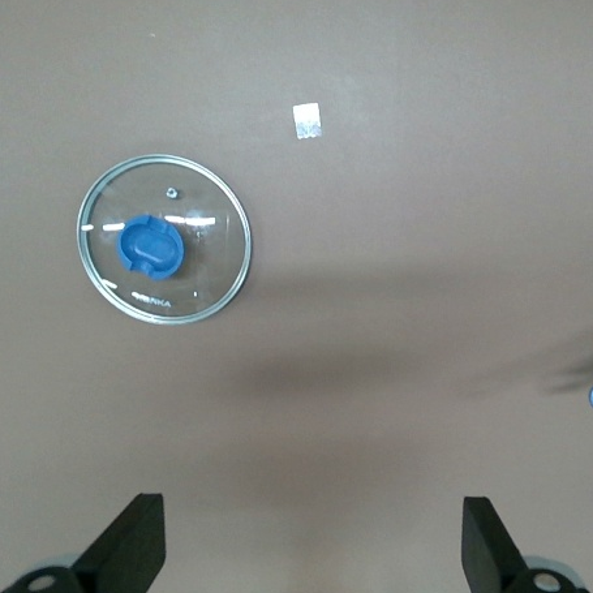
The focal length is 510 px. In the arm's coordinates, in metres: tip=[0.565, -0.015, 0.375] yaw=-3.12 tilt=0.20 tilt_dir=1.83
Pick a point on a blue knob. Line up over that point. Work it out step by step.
Blue knob: at (151, 246)
Spot straight below the gripper: (320, 271)
Gap right in the picture: about -0.153 m
Gap up in the picture: about 0.038 m
Picture right, in the arm's axes = (cos(yaw), sin(yaw)) = (cos(-3.12), sin(-3.12)) = (-1.000, -0.022)
Picture up, in the arm's axes = (-sin(yaw), cos(yaw)) = (0.022, -1.000)
Move = gap right * picture right + gap up * picture up = -0.153 * (-1.000, -0.022) + 0.038 * (0.022, -1.000) = (0.154, -0.035) m
Goal = tip + move = (0.565, -0.015) + (0.154, -0.035) = (0.719, -0.050) m
Distance to move = sqrt(0.154^2 + (-0.035)^2) = 0.158 m
Lined up to begin with (within 0.02 m)? 0.158 >= 0.02, so no
